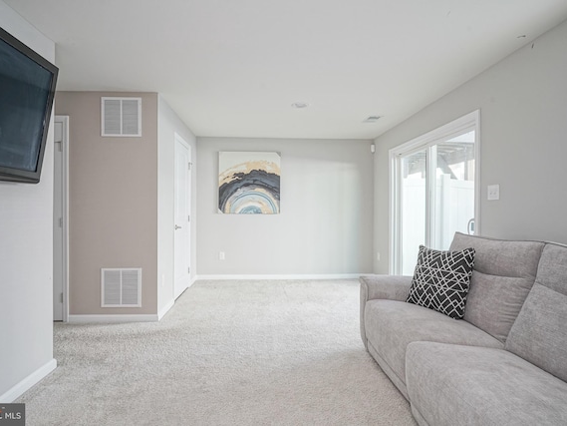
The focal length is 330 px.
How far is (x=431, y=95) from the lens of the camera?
3.64 meters

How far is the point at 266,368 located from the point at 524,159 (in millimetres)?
2499

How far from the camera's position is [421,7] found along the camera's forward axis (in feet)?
6.76

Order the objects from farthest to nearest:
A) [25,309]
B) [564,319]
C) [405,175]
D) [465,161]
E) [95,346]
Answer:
1. [405,175]
2. [465,161]
3. [95,346]
4. [25,309]
5. [564,319]

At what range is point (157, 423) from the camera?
1.81m

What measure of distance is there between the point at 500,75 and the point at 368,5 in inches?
58.9

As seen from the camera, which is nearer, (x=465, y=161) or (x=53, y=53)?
(x=53, y=53)

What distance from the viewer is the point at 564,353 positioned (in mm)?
1499

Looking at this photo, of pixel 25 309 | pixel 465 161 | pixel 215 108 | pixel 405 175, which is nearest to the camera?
pixel 25 309

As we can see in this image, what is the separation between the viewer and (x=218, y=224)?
5637 mm

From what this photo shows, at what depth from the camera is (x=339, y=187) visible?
579cm

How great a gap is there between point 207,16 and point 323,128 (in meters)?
3.14

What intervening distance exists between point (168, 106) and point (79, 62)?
1228mm

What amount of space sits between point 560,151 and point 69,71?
3949 millimetres

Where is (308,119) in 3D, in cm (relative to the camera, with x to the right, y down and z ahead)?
(34, -128, 457)

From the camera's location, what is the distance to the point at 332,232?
578 centimetres

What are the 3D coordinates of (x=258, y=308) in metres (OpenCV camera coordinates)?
(-0.30, 1.15, 4.02)

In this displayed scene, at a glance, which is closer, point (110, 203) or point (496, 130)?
point (496, 130)

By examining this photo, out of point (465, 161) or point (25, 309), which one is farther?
point (465, 161)

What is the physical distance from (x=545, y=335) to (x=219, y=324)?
2.70 m

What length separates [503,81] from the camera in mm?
2767

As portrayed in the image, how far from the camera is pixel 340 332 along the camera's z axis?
128 inches

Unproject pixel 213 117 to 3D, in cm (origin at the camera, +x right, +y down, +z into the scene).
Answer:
(-94, -129, 448)
